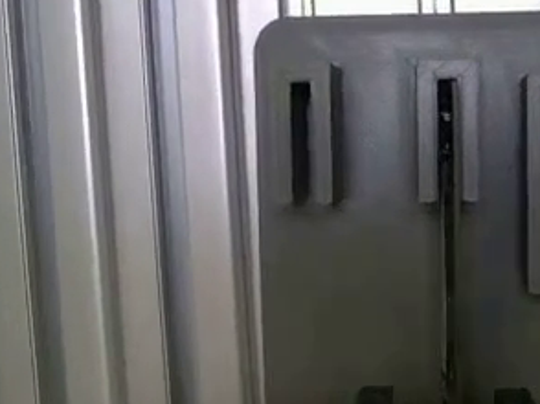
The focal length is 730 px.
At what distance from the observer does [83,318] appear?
225 millimetres

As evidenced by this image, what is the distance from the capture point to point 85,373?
0.742 ft

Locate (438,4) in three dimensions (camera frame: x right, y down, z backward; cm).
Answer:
(4.8, -5.6, -20.0)

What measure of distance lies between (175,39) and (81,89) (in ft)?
0.101

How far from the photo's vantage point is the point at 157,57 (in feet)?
0.711

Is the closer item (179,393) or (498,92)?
(498,92)

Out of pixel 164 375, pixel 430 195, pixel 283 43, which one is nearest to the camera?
pixel 430 195

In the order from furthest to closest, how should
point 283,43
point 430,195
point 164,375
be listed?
point 164,375
point 283,43
point 430,195

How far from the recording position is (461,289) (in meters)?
0.195

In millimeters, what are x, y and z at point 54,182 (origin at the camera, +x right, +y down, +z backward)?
(-62, -6, -224)

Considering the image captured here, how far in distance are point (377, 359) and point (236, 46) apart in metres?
0.097

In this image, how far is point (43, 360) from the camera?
22.9 centimetres

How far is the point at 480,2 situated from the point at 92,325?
0.481ft

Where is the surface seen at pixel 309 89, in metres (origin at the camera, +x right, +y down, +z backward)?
(0.010, -0.029, -0.183)

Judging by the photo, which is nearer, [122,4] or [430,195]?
[430,195]

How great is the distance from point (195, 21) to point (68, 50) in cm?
3.8

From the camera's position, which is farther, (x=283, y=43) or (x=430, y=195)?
(x=283, y=43)

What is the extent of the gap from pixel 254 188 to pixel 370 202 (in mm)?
35

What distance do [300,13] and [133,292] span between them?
95mm

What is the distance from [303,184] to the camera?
0.597ft

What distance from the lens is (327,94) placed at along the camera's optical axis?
0.177m

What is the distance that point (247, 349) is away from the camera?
8.49 inches

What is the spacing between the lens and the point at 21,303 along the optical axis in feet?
0.749
